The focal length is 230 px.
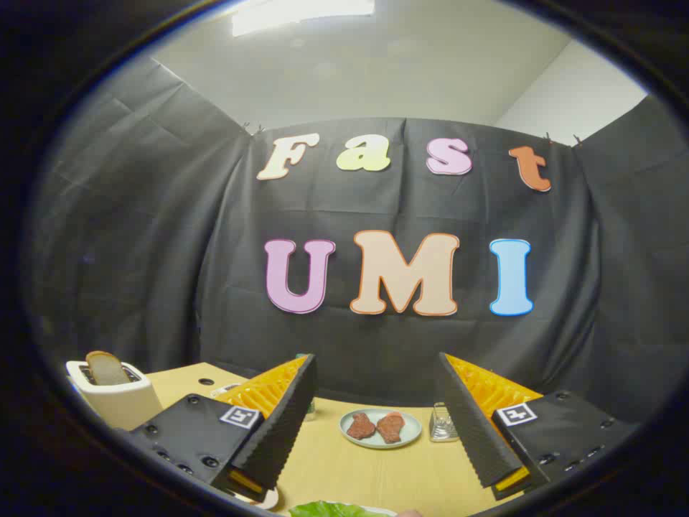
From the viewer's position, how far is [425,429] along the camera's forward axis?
41.4 cm

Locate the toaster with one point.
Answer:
(114,395)

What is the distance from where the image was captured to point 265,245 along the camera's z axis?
0.913m

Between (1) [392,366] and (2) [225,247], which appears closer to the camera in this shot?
(1) [392,366]

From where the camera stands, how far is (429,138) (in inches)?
34.19

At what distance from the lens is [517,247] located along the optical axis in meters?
0.676

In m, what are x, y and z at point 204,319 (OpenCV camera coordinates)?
(-0.622, 0.289, 0.859)

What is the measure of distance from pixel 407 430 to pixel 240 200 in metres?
1.179

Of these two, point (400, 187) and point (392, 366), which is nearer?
point (392, 366)

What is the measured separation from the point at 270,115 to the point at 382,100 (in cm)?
115.6

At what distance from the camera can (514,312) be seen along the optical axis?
630 millimetres

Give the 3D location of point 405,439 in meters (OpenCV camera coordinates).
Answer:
(0.116, 0.480, 0.374)

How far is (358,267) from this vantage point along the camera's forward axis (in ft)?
2.632

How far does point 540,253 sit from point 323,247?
818 mm

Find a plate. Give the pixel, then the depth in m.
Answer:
(380,429), 0.414 m

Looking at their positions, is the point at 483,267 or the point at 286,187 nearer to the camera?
the point at 483,267

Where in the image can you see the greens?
(330, 510)

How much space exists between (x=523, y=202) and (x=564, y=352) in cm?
71.3

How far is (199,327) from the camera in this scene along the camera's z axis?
87.4 cm

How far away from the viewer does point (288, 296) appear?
841 mm
